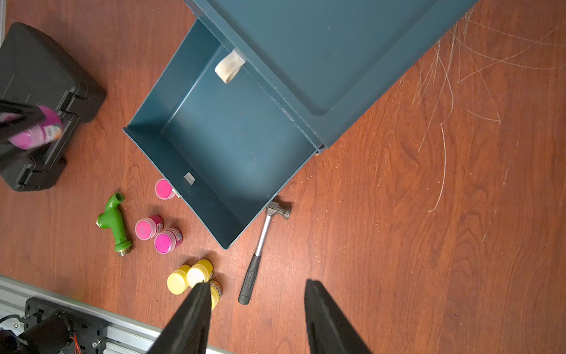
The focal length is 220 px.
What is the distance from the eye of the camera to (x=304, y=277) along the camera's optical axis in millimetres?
363

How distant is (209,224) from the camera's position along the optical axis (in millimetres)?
254

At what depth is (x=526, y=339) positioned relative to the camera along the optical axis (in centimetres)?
33.8

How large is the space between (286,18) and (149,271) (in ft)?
1.450

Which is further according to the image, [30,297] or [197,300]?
[30,297]

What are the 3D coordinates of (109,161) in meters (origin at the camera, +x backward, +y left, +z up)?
(-0.390, 0.327, 0.027)

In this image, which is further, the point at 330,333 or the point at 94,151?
the point at 94,151

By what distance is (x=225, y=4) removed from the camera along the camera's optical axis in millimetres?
134

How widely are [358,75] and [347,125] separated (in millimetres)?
26

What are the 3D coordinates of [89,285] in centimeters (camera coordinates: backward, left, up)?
(-41.5, 38.6, -20.1)

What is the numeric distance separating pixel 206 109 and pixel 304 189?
0.187 meters

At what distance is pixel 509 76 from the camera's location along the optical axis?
1.032 feet

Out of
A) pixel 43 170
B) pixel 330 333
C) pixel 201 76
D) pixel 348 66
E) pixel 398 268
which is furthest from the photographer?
pixel 43 170

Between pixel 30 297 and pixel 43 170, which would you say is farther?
pixel 30 297

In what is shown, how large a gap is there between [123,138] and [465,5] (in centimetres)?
46.9

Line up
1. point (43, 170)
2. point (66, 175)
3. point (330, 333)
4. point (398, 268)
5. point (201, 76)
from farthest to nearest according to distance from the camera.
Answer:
point (66, 175) > point (43, 170) > point (398, 268) > point (201, 76) > point (330, 333)

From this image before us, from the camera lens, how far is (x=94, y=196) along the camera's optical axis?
0.399 m

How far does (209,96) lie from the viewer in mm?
319

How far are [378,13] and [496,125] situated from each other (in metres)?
0.295

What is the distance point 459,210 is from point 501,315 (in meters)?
0.137

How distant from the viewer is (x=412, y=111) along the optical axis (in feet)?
1.083

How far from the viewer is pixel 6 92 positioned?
1.138ft

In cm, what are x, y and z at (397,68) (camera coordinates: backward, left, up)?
(-12.7, -6.1, 5.5)
